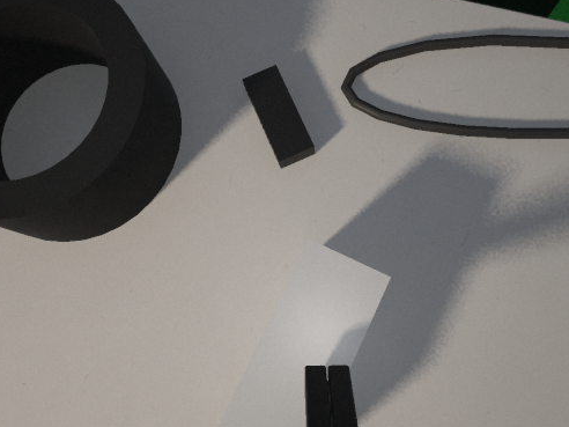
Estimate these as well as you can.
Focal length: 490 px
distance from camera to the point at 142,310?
22 centimeters
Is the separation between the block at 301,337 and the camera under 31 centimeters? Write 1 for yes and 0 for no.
1
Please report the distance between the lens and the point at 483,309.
20 centimeters
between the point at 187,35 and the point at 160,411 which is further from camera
the point at 187,35
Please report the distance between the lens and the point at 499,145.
22 centimeters
